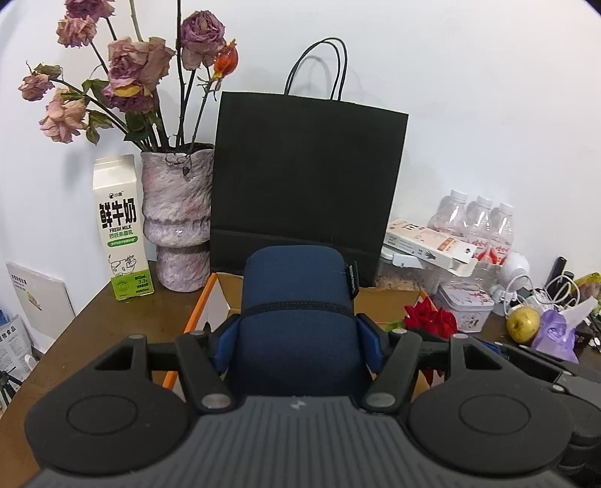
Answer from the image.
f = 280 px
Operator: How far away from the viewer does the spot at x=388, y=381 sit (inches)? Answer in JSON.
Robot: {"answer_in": 2.7}
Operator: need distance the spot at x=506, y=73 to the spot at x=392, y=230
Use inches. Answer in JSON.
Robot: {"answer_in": 16.3}
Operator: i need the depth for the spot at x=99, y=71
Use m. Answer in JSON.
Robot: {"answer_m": 0.388}
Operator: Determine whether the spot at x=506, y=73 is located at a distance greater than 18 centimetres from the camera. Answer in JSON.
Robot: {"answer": true}
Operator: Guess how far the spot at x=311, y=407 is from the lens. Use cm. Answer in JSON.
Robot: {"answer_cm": 5.7}
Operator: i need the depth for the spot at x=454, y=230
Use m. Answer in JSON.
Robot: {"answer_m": 0.474}
